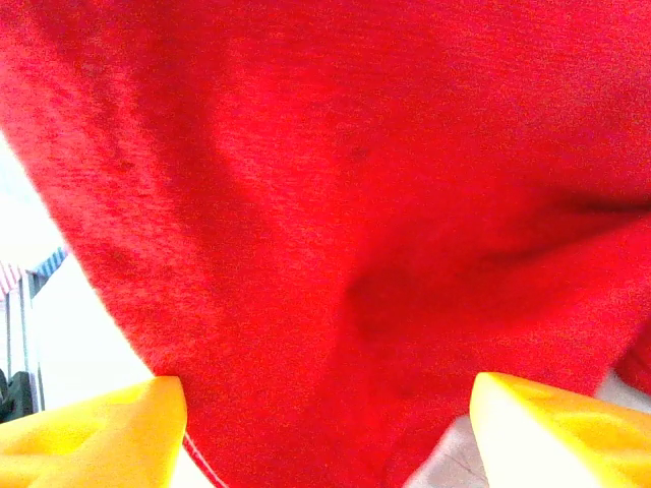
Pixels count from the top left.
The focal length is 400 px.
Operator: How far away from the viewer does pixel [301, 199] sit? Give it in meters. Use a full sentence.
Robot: Relative to the camera, pixel [301, 199] sits at a depth of 0.095 m.
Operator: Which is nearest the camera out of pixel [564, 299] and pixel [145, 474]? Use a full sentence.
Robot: Between pixel [564, 299] and pixel [145, 474], the one more in the foreground is pixel [145, 474].
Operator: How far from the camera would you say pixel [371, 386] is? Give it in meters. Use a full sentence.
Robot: The distance between the lens and pixel [371, 386] is 0.141 m.
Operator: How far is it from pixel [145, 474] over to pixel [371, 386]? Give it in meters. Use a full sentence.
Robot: Going straight from pixel [145, 474] to pixel [371, 386] covers 0.084 m.
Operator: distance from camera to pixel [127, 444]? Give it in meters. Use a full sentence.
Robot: From where the picture was taken, pixel [127, 444] is about 0.069 m away.
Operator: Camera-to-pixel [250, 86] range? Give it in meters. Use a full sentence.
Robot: By my estimate, pixel [250, 86] is 0.079 m from the camera.
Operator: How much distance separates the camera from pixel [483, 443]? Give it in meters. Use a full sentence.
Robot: From the viewpoint of this photo, pixel [483, 443] is 0.088 m away.
